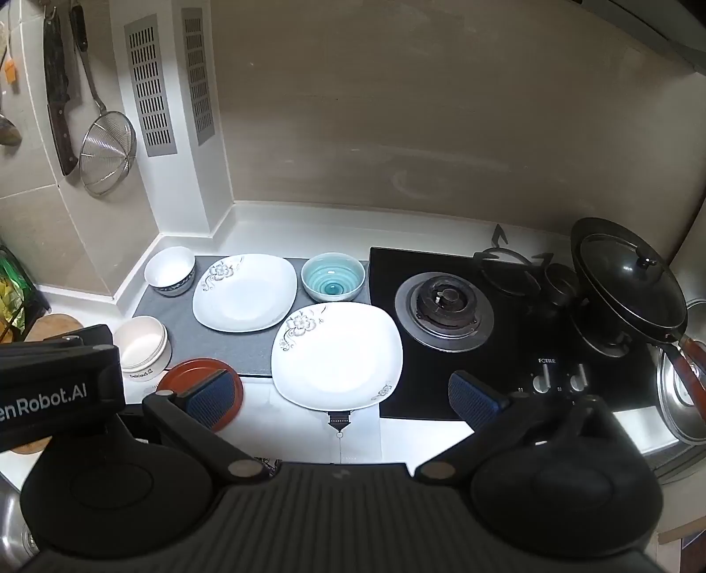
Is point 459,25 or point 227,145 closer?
point 459,25

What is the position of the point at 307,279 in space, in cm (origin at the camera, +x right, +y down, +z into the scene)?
(-7.2, -3.3, 64.7)

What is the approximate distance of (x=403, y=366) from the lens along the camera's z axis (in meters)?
0.56

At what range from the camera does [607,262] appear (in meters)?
0.58

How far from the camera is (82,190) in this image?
0.43m

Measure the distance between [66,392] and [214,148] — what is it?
0.73 metres

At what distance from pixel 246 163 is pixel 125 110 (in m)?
0.33

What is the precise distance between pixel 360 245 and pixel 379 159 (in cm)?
20.8

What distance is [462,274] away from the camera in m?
0.71

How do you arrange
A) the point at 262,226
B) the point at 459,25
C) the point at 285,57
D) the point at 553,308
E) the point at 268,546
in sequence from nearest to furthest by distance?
the point at 268,546
the point at 459,25
the point at 285,57
the point at 553,308
the point at 262,226

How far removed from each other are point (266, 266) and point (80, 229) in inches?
15.51

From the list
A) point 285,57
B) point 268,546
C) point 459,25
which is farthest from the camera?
point 285,57

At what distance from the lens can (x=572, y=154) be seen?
602 mm

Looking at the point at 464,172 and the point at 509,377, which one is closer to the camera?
the point at 509,377

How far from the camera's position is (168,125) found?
0.52 meters

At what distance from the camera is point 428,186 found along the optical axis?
0.74 meters

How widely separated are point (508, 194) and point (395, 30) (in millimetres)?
466

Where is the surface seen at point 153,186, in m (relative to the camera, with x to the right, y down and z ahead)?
(-0.427, -0.245, 0.626)

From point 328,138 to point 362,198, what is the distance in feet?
0.57

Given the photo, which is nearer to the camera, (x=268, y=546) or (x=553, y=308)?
(x=268, y=546)

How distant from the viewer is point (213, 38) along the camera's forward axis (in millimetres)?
499

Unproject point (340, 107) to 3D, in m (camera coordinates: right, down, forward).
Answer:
(-0.009, -0.396, 0.619)

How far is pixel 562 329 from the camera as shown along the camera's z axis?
1.998 feet
